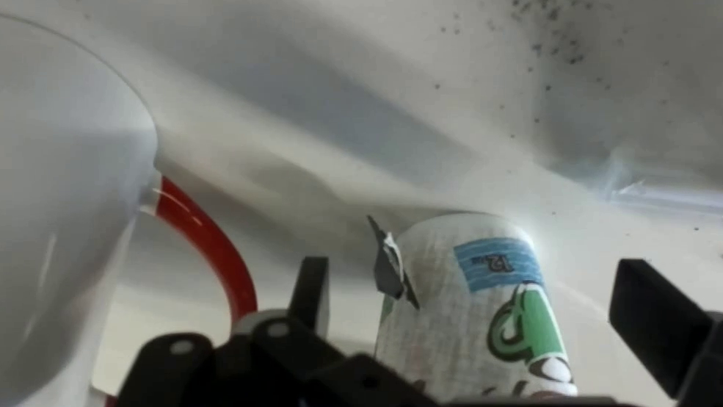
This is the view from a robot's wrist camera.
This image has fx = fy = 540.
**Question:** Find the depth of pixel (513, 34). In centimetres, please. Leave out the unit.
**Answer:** 14.4

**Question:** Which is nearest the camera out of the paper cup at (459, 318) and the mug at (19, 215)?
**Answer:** mug

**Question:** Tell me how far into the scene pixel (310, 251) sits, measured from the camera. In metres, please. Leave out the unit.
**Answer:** 0.232

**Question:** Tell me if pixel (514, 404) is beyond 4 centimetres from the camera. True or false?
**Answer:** True

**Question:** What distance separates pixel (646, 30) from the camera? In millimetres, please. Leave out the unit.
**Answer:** 141

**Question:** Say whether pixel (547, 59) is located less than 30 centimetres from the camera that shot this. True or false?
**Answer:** True

